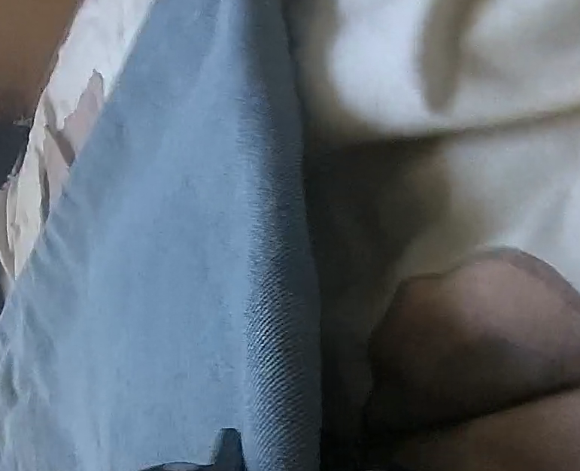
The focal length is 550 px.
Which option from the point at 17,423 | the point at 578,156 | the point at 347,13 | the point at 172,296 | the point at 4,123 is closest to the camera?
the point at 578,156

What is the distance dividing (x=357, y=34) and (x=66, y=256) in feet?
0.87

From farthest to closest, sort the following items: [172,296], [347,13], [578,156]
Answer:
[172,296]
[347,13]
[578,156]

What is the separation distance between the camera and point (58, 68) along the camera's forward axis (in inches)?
21.99

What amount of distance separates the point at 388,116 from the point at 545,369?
7.2cm

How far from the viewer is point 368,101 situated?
0.14m

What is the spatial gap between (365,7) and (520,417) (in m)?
0.12

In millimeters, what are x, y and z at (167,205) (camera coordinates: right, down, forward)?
(-46, -12, 209)

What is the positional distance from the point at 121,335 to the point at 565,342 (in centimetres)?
19.1

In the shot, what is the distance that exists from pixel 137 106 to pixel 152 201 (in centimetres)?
5.4

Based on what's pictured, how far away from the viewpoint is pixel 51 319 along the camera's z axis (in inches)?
14.90

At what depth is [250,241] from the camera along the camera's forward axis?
0.398 ft

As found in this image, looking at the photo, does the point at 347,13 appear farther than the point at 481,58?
Yes

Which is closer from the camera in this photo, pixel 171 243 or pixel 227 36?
pixel 227 36

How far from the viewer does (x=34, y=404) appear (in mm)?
406

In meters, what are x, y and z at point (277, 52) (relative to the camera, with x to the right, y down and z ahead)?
(-0.004, -0.055, 0.161)

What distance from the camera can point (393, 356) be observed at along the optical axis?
0.13 m

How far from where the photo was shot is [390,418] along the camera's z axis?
0.14 m

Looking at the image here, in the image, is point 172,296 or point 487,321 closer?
point 487,321

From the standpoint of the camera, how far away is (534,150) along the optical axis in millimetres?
116

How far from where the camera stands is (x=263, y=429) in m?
0.10

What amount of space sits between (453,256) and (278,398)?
0.185 feet

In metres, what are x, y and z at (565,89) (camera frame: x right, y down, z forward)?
(0.059, -0.033, 0.108)
